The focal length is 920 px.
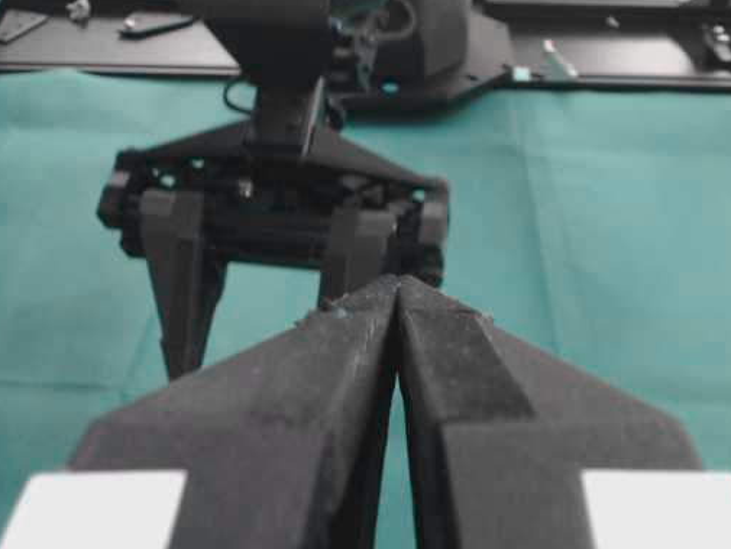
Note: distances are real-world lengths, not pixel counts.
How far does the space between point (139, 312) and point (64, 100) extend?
0.841 feet

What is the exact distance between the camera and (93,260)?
0.586 meters

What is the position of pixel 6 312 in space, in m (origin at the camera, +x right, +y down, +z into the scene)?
(-0.213, 0.022, 0.549)

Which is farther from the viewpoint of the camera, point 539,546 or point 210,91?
point 210,91

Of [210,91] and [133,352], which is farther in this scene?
[210,91]

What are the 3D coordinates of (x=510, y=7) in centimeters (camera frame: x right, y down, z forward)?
(13.6, -25.1, 86.1)

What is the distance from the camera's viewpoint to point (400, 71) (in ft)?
2.363

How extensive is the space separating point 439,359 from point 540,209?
1.842 feet

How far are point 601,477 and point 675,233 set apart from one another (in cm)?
58.7

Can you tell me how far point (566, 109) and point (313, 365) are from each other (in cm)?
68.6

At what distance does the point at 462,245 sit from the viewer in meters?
0.598

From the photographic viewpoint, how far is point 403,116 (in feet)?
2.371

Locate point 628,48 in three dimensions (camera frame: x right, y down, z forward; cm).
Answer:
(23.4, -20.1, 81.2)

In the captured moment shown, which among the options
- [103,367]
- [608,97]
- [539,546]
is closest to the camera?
[539,546]

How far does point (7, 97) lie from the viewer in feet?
2.373

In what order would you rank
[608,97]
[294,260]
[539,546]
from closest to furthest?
[539,546]
[294,260]
[608,97]

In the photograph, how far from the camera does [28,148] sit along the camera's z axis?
26.69 inches

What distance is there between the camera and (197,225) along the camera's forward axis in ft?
1.118

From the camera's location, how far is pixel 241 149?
35.0 cm

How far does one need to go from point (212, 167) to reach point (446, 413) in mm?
301

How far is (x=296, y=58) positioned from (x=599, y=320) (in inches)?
11.58

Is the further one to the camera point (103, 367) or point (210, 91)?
point (210, 91)

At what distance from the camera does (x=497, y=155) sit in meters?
0.681
